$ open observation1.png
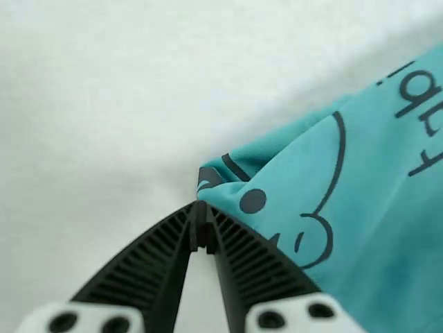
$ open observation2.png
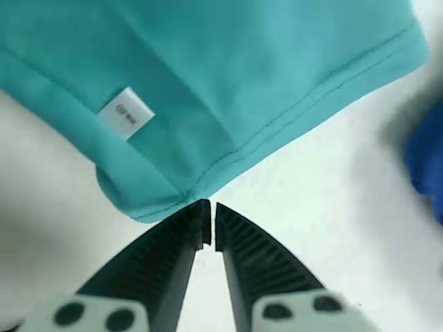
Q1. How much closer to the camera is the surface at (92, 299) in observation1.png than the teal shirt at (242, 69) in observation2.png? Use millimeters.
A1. 58 millimeters.

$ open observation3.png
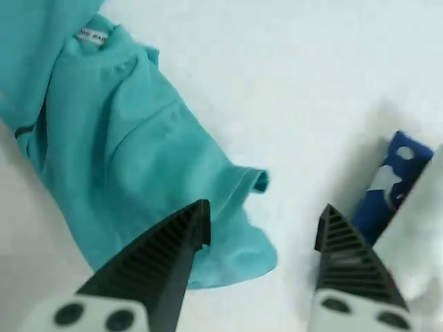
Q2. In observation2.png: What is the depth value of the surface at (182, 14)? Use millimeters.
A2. 130 millimeters.

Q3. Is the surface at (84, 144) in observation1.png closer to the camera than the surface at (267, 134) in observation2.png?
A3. No.

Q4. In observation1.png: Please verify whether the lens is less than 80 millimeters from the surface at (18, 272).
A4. No.

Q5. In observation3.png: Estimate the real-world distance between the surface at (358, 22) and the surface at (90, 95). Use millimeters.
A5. 225 millimeters.

